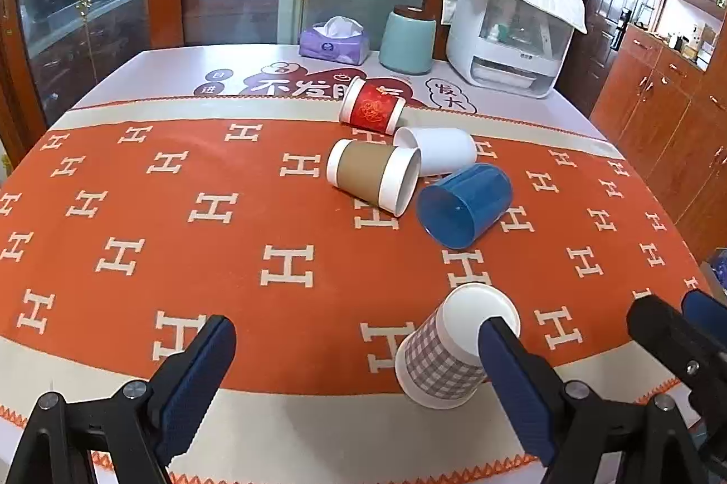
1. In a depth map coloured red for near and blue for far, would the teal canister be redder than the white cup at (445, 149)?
No.
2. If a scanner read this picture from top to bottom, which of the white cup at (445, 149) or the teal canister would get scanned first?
The teal canister.
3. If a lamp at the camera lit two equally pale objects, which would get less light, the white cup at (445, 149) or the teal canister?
The teal canister.
